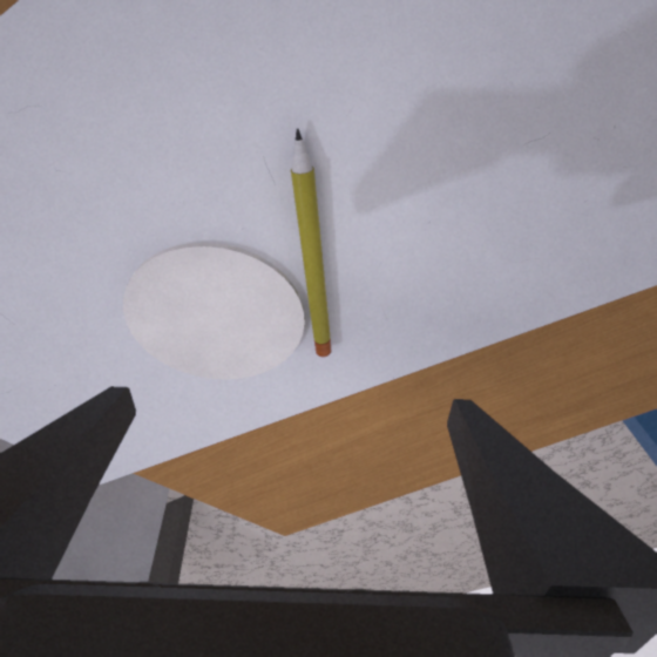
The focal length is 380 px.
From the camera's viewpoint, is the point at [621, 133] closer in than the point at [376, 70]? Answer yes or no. no
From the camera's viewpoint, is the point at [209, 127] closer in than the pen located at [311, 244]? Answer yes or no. yes
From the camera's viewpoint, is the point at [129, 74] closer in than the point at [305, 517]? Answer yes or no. yes
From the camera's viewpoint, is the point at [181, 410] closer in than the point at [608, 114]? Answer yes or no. no
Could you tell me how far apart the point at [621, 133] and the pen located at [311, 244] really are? 14.3 cm
